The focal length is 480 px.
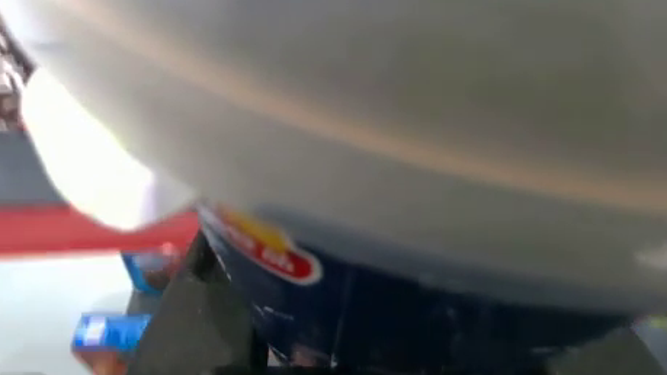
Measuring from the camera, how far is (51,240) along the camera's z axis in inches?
14.07

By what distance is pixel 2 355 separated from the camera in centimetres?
111.9

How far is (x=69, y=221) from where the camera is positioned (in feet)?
1.151

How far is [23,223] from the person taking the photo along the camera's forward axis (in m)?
0.348

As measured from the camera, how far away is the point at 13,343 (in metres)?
1.135

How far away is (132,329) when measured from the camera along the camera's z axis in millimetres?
630

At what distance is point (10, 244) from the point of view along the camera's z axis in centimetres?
35.7

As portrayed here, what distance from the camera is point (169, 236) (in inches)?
14.21
